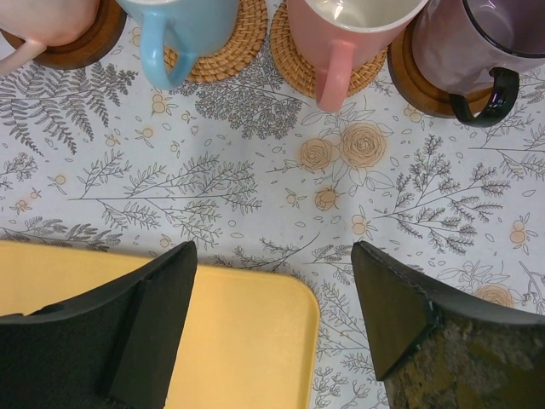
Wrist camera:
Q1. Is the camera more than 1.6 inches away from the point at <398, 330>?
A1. yes

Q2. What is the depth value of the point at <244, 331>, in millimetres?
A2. 290

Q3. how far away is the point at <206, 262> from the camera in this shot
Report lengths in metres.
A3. 0.29

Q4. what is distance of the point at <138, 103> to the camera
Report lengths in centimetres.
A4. 29

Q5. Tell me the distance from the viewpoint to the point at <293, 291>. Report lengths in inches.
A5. 11

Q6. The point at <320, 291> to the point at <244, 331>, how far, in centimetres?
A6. 7

